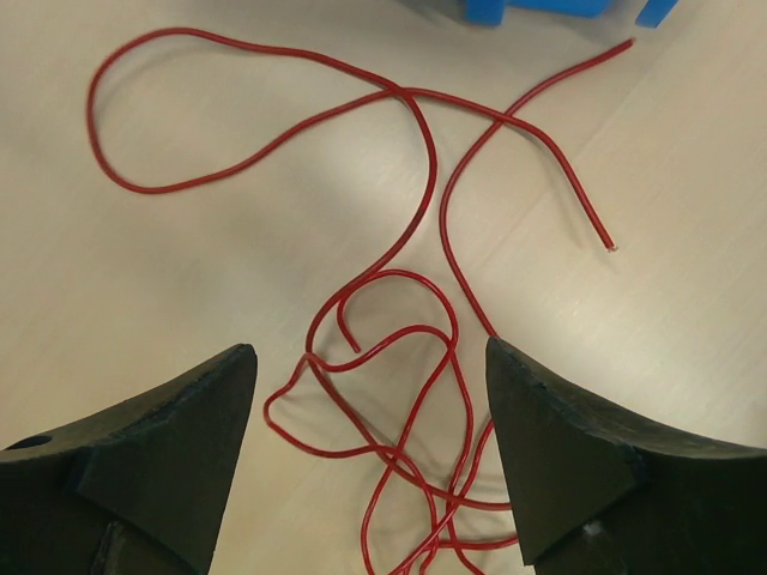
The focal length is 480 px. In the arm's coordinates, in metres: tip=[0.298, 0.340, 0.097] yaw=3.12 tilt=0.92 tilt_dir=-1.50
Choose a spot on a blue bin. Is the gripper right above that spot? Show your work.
Blue bin: pixel (491, 17)
Going straight down, the gripper lands at: (393, 338)
Error right in the picture ~ 0.045 m
Error up in the picture ~ 0.135 m
Picture right, in the arm's axes = (cos(yaw), sin(yaw)) = (cos(3.12), sin(3.12)) = (-1.000, 0.022)
Picture up, in the arm's axes = (-sin(yaw), cos(yaw)) = (-0.022, -1.000)
Move = error right * picture right + error up * picture up = 0.045 * (-1.000, 0.022) + 0.135 * (-0.022, -1.000) = (-0.048, -0.134) m
Target = tip + move = (0.298, 0.340) + (-0.048, -0.134) = (0.250, 0.206) m
Distance to move = sqrt((-0.048)**2 + (-0.134)**2) = 0.142 m
Lined up (within 0.02 m)? 0.142 >= 0.02, so no
